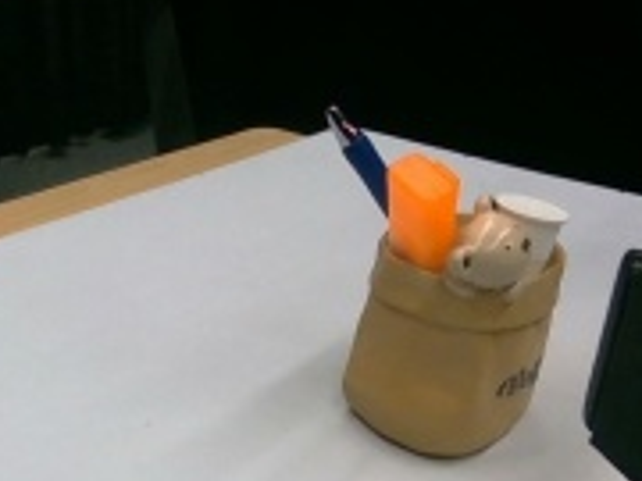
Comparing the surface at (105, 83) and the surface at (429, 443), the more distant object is the surface at (105, 83).
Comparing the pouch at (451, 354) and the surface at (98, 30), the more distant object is the surface at (98, 30).
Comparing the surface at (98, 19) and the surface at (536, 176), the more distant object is the surface at (98, 19).
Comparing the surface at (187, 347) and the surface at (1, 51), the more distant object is the surface at (1, 51).
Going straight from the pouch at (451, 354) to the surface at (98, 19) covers 253 cm.
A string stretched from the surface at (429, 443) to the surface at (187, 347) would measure 13 cm.
